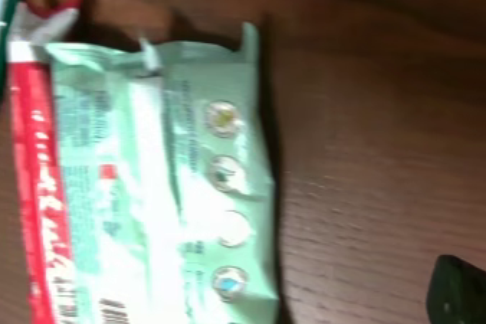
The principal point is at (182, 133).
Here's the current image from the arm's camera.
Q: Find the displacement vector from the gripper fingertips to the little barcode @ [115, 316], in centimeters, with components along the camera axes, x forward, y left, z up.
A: (7.5, 2.4, -3.2)
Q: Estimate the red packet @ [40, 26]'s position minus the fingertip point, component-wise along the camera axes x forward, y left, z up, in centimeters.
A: (8.2, 5.4, 7.5)
